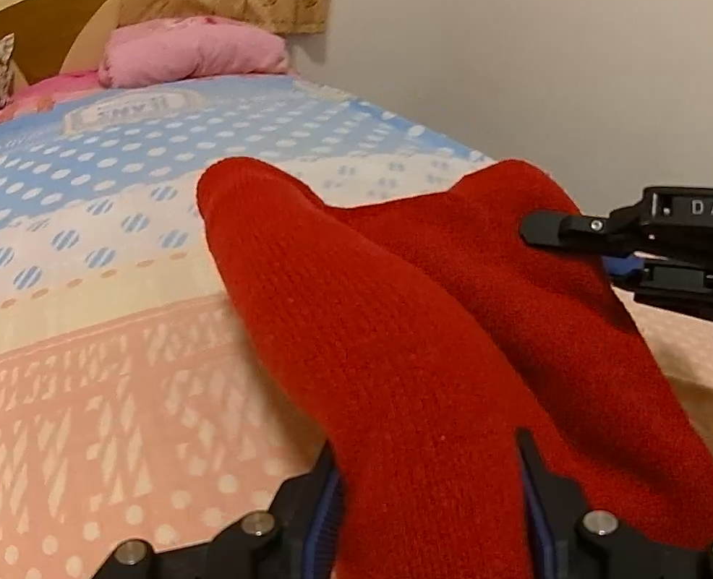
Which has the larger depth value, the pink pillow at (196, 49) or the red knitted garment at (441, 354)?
The pink pillow.

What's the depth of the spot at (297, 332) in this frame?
130 millimeters.

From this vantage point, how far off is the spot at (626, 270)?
200 millimeters.

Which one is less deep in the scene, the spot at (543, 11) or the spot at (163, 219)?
The spot at (163, 219).

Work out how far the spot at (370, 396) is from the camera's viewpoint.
107 millimeters.

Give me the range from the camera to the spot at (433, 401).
102 millimeters.

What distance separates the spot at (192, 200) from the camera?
429 millimeters.

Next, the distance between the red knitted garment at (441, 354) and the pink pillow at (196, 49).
1235 millimeters.

